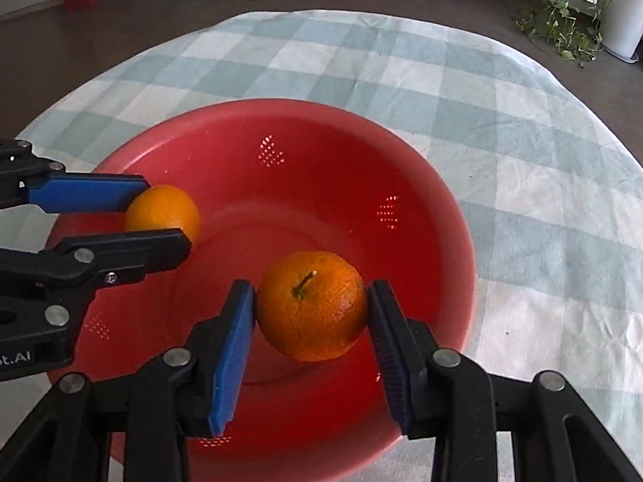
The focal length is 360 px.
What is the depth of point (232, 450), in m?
0.104
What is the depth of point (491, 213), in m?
0.211
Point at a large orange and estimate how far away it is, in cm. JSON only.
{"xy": [309, 298], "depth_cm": 10.3}
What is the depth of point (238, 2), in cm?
163.5
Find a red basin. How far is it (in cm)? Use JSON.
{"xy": [280, 178], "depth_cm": 21.8}
